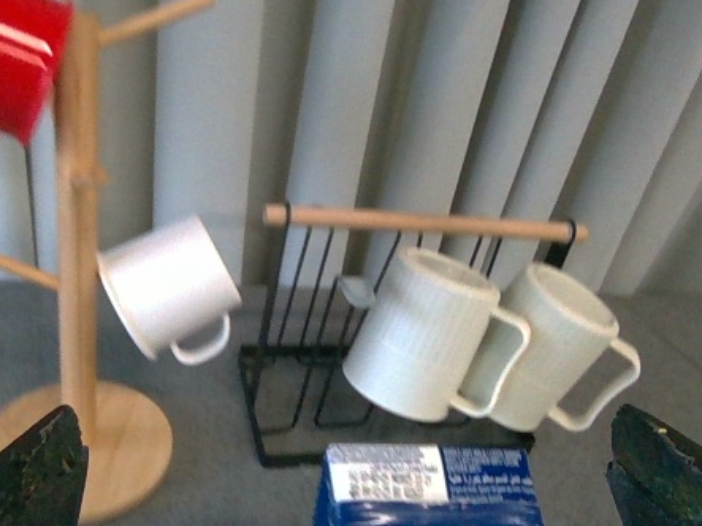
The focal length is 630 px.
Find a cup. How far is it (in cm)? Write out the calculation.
Pixel: (168, 284)
Edge pixels: (122, 322), (225, 271)
Apparent size = sqrt((225 - 122)**2 + (322 - 271)**2) = 115 px
True size ~ 6.7 cm
Depth = focal length * true size / apparent size = 630 * 6.7 / 115 = 36.7 cm
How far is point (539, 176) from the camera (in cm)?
64.3
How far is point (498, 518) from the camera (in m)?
0.196
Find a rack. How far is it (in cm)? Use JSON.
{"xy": [305, 407], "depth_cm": 51.8}
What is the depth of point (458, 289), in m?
0.399
